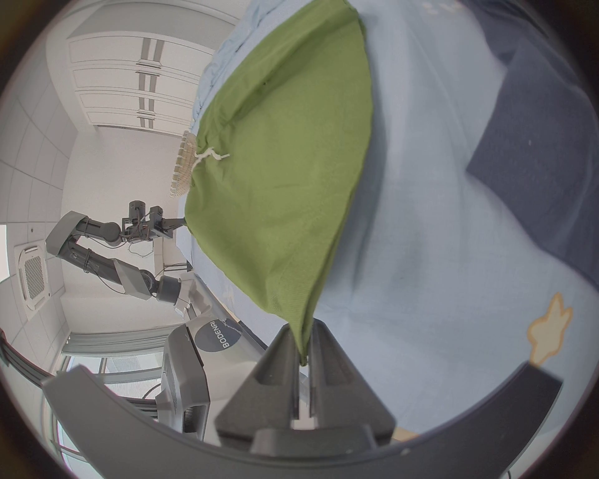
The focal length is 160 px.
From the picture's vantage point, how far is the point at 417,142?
6.7 centimetres

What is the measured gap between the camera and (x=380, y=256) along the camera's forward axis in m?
0.087

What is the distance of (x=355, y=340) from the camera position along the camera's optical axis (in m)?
0.096

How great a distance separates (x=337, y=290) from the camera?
0.108 m

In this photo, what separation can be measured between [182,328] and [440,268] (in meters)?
0.340

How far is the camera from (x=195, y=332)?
21.3 cm

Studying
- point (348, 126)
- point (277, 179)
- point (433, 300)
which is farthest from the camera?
point (277, 179)

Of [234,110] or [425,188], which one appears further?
[234,110]

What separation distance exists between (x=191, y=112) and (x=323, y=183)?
2254 millimetres

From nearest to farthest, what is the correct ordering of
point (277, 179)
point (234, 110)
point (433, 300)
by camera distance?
1. point (433, 300)
2. point (277, 179)
3. point (234, 110)

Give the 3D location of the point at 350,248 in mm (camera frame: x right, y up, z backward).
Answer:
(33, -5, -101)

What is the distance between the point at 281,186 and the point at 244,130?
0.147 m

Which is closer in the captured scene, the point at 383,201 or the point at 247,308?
the point at 383,201

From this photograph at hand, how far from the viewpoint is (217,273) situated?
0.275 m

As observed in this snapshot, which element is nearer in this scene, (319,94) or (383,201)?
(383,201)

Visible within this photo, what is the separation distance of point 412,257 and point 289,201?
0.315 ft

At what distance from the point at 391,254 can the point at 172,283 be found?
0.552 m

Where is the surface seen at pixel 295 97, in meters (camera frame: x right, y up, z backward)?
(-0.003, 0.145, -0.131)

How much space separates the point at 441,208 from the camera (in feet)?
0.205

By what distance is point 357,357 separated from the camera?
94mm

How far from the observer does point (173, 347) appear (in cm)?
17.7

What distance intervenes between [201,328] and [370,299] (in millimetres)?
269

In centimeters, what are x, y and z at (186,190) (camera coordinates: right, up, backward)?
(-40.1, 17.9, -49.5)
